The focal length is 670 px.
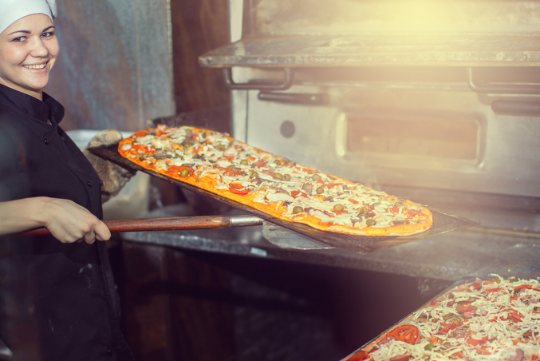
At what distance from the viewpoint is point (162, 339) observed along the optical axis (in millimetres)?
2833

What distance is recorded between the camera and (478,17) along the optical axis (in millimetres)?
2493

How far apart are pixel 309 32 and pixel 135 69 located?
82cm

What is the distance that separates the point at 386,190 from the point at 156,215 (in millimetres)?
1023

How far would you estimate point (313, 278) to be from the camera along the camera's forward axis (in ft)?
10.1

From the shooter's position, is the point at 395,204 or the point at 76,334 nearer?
the point at 76,334

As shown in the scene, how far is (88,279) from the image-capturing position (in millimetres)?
1901

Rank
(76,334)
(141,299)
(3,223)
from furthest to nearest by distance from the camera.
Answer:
(141,299) → (76,334) → (3,223)

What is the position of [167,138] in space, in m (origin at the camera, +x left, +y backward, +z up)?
(0.40, -2.61, 0.16)

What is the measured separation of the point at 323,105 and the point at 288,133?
8.1 inches

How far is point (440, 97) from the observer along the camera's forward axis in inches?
98.3

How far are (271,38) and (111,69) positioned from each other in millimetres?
804

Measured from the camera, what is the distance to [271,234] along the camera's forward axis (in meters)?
1.94

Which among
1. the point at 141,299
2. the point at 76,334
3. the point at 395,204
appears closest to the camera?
the point at 76,334

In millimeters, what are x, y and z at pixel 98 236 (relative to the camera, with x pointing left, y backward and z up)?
(418, -1617, -135)

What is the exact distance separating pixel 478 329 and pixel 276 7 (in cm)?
168

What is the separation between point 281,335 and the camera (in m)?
3.18

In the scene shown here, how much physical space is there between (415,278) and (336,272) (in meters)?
0.37

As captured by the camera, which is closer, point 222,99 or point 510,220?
point 510,220

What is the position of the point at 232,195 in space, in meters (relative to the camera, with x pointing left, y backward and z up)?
(0.12, -2.22, -0.05)

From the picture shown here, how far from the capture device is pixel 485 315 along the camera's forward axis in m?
1.79

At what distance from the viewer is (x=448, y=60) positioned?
214 centimetres

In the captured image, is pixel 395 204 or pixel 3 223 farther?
pixel 395 204
